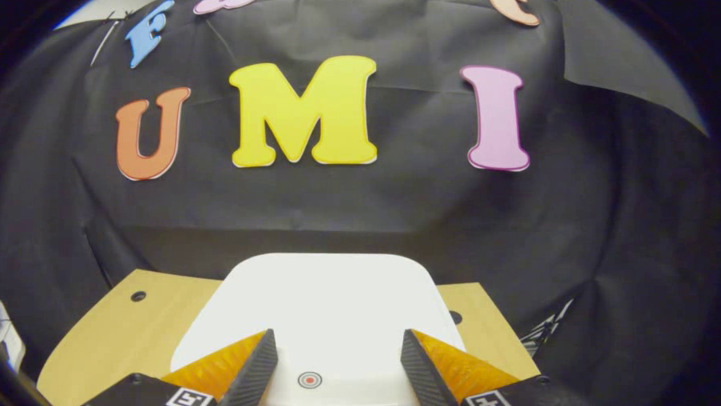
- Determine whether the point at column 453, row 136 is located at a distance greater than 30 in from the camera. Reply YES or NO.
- NO
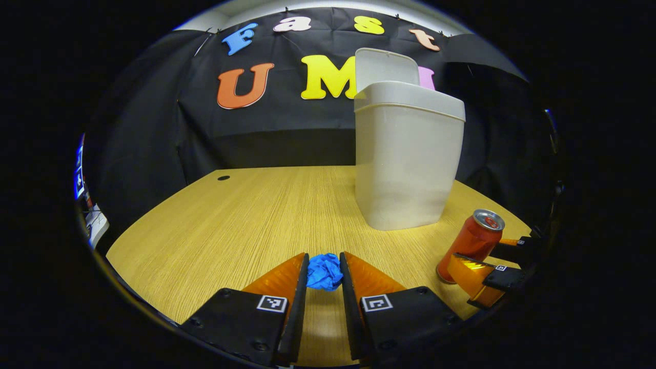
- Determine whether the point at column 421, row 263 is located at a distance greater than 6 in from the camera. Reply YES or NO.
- YES
